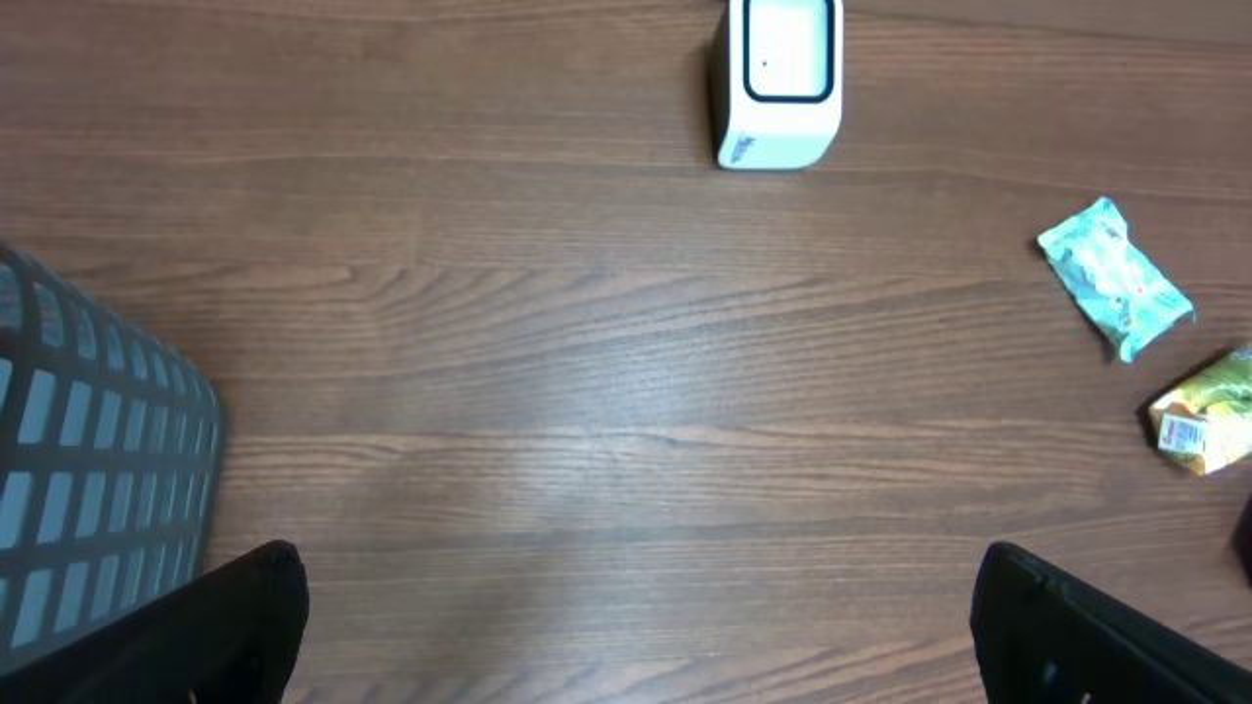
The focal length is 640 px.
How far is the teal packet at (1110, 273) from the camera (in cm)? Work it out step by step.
Actual span ~ 12.0 cm
Opposite edges: (1068, 219), (1159, 334)
Span in pixels = sqrt((1159 - 1068)**2 + (334 - 219)**2) = 147 px
Distance from the camera = focal length * actual span / span in pixels = 640 * 12.0 / 147 = 52.2 cm
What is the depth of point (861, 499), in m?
0.49
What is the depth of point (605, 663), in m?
0.44
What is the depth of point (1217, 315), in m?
0.57
